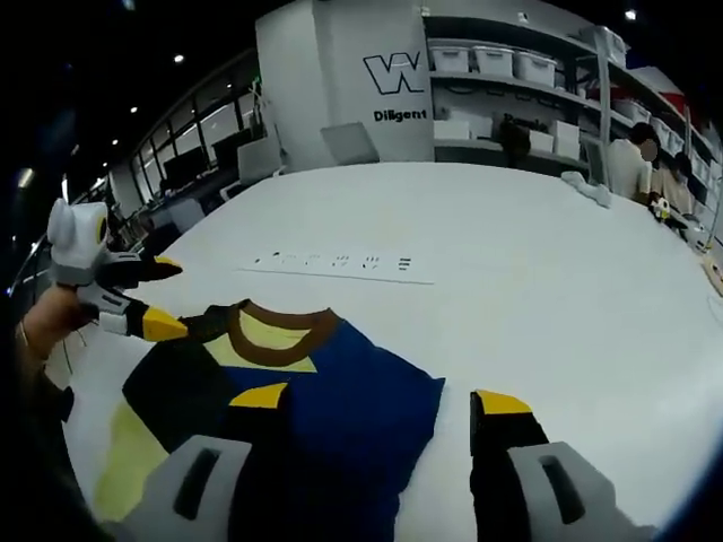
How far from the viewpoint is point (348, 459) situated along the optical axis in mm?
120

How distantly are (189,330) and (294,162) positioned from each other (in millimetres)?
2347

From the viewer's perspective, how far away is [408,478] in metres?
0.112

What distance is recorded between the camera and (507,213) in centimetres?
38.0

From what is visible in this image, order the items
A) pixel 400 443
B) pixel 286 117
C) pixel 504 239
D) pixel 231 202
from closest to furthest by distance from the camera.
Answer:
pixel 400 443 < pixel 504 239 < pixel 231 202 < pixel 286 117

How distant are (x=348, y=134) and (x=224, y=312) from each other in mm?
1812

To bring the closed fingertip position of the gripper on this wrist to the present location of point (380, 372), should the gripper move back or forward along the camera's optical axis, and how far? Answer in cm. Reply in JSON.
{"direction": "forward", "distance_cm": 4.6}

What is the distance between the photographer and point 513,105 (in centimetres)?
151.8

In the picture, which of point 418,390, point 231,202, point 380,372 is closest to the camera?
point 418,390

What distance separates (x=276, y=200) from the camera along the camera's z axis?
597 millimetres

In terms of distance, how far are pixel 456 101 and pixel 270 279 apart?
2.371 m

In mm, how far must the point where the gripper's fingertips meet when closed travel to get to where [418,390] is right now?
36

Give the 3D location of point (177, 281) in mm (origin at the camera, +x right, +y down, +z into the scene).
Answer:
(-383, -2, 348)

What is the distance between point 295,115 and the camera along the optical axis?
5.937 feet

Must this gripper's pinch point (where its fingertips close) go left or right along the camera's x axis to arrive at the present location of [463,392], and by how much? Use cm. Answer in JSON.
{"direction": "right", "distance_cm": 5.7}

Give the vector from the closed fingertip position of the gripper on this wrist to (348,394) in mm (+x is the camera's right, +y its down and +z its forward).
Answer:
(-30, 26, 33)

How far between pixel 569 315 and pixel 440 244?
0.196 meters

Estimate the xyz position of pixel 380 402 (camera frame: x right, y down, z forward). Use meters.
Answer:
(0.004, 0.082, 0.149)

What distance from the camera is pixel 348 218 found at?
16.60 inches

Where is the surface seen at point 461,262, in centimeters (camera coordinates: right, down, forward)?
(10.8, -2.5, 28.4)

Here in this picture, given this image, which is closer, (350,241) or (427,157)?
(350,241)

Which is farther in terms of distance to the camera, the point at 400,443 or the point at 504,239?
the point at 504,239

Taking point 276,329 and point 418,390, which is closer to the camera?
point 418,390

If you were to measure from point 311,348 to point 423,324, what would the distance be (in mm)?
105

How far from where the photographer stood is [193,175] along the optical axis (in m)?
1.972

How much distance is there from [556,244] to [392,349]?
0.307 meters

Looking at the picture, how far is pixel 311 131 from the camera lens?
6.229 feet
